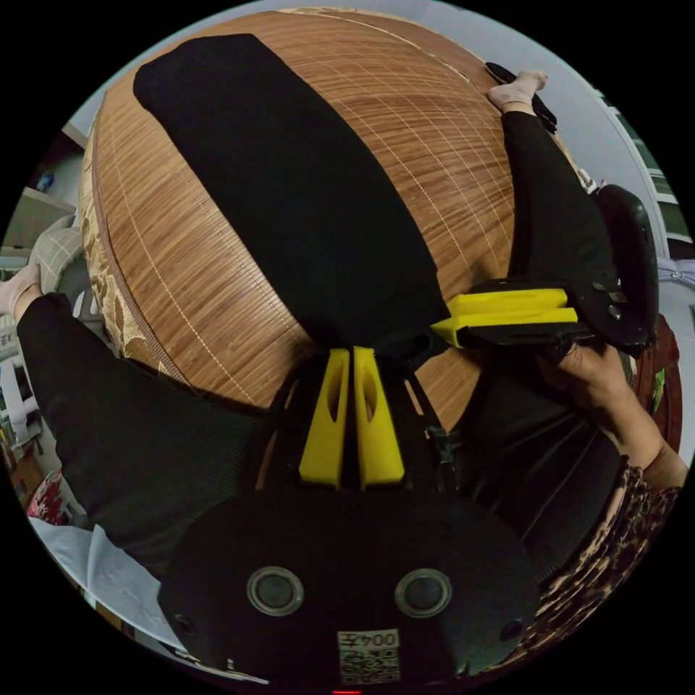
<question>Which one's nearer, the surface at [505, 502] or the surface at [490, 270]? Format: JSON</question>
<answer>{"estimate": "surface at [505, 502]"}</answer>
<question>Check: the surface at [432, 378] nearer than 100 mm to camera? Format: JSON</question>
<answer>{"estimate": false}</answer>
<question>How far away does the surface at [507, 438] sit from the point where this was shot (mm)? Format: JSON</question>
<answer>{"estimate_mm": 203}</answer>
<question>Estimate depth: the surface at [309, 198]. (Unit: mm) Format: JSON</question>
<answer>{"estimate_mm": 160}</answer>
